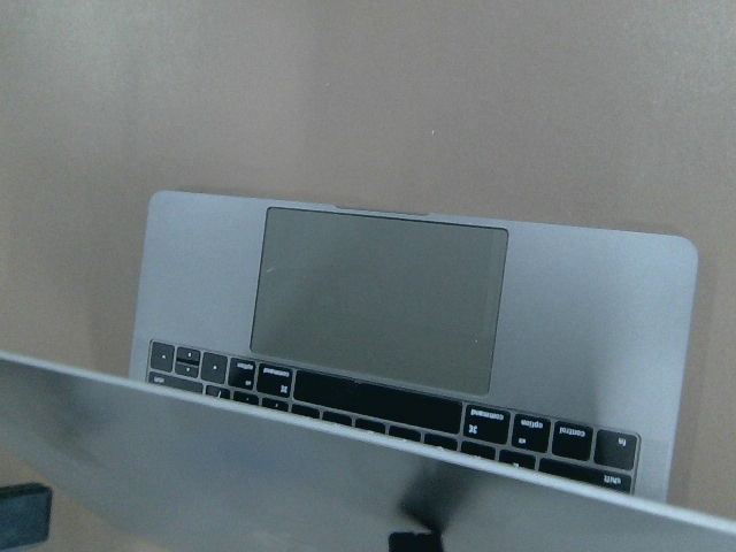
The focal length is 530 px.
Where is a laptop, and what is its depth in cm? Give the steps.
Location: (495, 342)
Edges: (138, 299), (683, 370)
Size in the image = sqrt((683 - 138)^2 + (370 - 299)^2) = 550 px
Real size ≈ 30.5 cm
Depth = focal length * real size / size in the image = 530 * 30.5 / 550 = 29.4 cm
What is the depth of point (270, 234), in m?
0.308
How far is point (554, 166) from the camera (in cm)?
26.8
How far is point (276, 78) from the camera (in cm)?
31.7
